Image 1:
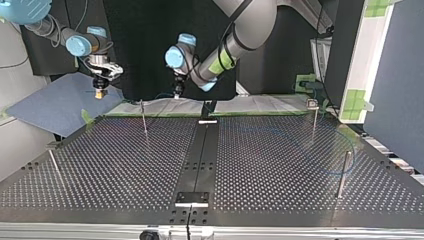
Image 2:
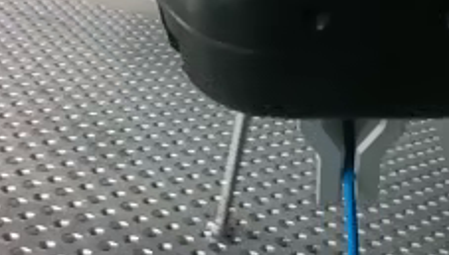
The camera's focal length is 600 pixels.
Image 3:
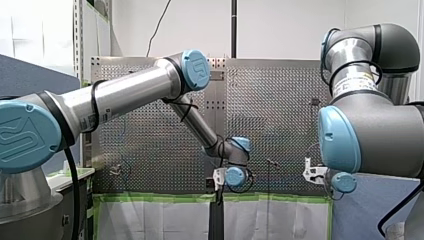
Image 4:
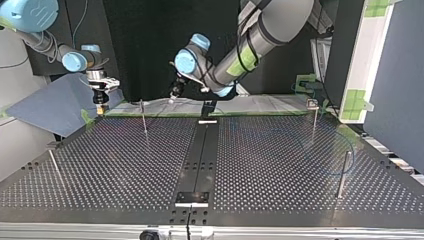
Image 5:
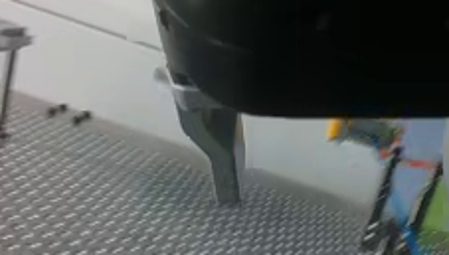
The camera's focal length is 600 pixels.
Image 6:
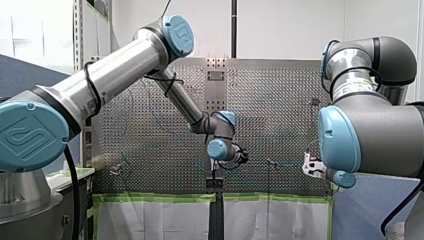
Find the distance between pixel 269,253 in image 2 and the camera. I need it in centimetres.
Somewhere near 37 cm.
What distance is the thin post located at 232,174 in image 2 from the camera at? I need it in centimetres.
About 36 cm.
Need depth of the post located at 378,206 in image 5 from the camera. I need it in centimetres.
It's roughly 32 cm from the lens.
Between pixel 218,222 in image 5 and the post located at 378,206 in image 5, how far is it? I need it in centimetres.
About 27 cm, straight-line.
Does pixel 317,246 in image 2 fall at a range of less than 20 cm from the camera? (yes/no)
No.
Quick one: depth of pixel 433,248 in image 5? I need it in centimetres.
Depth: 67 cm.
